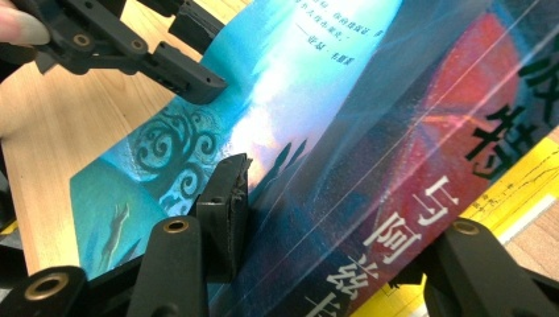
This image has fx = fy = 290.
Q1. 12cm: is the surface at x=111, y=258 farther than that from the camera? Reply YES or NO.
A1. YES

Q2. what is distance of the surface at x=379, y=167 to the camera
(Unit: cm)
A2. 6.1cm

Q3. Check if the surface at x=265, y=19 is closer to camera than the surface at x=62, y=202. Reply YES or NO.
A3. YES

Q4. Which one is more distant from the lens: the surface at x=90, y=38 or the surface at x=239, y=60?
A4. the surface at x=239, y=60

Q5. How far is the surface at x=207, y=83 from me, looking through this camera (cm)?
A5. 15.7cm

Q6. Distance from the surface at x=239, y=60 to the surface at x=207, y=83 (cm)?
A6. 2.6cm

